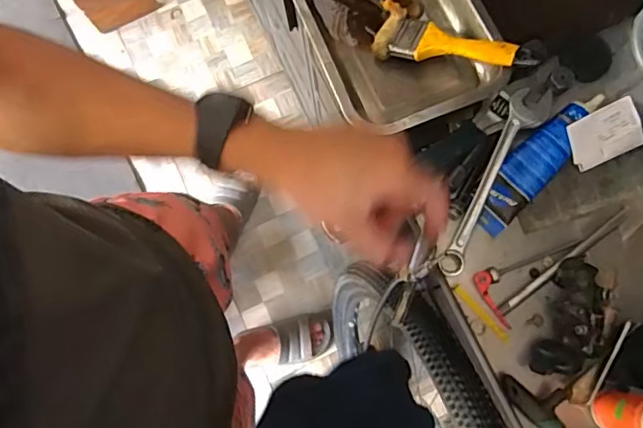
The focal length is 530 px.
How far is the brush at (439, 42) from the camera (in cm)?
57.8
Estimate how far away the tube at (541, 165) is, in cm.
58.5
